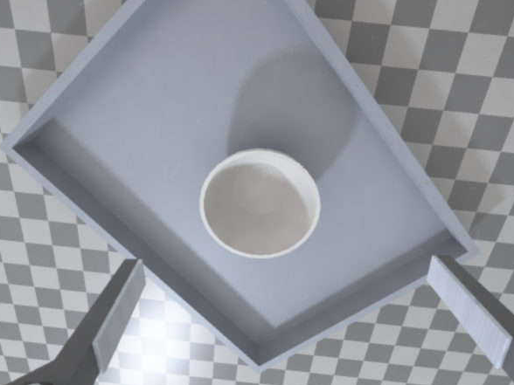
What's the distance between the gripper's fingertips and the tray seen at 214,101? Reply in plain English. 0.163m away.
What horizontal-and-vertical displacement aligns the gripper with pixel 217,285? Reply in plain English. 0.046m left and 0.135m down, then it's aligned.
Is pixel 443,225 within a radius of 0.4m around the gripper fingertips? yes
